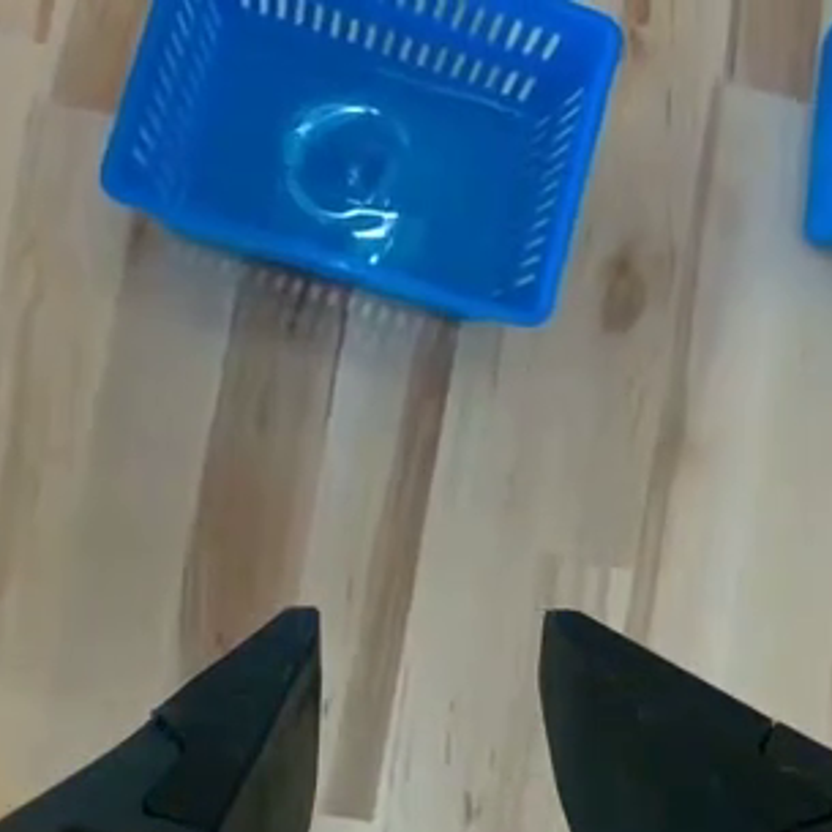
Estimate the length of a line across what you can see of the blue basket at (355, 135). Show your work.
Real size ≈ 15.5 cm
Edge pixels: (135, 62), (584, 178)
Size in the image = √((584 − 135)² + (178 − 62)²) = 464 px
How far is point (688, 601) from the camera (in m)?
0.366
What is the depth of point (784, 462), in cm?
37.4
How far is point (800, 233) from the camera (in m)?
0.378
